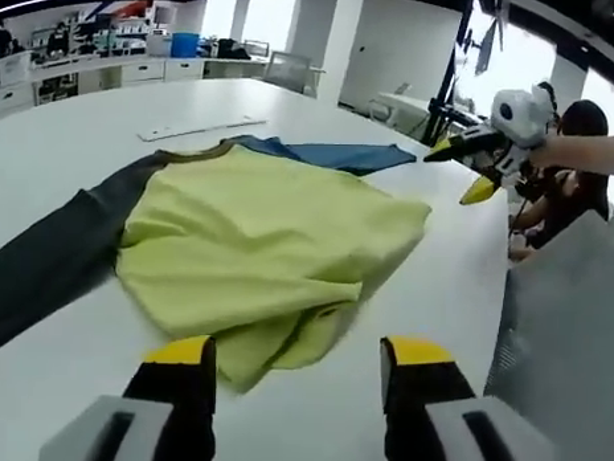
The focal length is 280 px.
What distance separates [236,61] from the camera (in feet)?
7.681

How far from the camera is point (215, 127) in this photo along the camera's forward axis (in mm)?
516

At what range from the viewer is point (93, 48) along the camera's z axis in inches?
128.24

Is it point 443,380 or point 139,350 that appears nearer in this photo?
point 443,380

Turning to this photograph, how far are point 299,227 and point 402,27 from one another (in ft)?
16.842

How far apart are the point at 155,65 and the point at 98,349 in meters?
2.426

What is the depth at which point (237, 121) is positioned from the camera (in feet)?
1.871

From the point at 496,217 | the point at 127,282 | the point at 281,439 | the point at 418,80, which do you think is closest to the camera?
the point at 281,439

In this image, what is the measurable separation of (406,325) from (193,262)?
0.626 ft

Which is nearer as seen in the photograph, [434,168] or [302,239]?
[302,239]

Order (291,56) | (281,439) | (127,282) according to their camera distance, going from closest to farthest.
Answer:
(281,439) < (127,282) < (291,56)

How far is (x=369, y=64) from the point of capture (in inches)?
167.45

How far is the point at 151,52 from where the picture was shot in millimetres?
2054

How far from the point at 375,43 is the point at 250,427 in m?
5.329

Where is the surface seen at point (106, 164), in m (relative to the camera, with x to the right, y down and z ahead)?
(-0.296, -0.096, 0.328)

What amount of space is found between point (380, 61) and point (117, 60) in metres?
4.118

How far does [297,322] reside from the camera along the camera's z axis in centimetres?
19.4

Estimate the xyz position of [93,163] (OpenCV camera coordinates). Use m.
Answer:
(-0.322, -0.099, 0.322)

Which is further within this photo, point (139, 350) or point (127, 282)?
point (127, 282)

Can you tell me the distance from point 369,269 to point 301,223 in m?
0.091

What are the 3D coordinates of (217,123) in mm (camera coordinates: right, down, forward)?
(-188, -225, 539)

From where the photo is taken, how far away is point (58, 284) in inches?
6.12

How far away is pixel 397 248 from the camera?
0.984 ft
